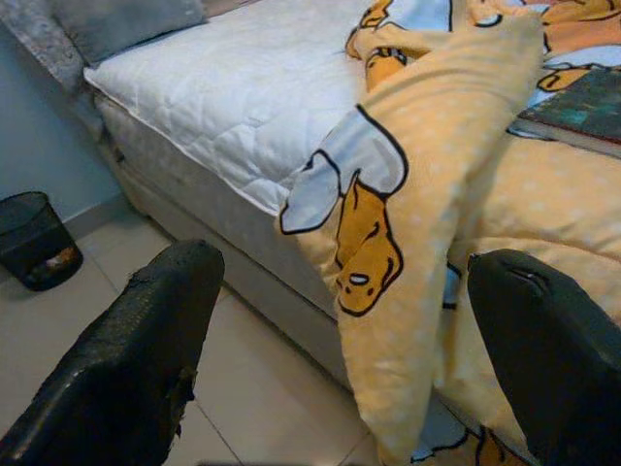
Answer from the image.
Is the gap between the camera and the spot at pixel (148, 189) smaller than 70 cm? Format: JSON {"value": false}
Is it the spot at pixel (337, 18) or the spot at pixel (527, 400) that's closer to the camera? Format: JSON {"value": "spot at pixel (527, 400)"}
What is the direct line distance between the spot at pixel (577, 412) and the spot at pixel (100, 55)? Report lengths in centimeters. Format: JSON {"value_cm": 135.5}
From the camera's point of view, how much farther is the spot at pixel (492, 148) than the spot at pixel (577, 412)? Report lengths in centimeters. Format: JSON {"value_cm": 31.9}
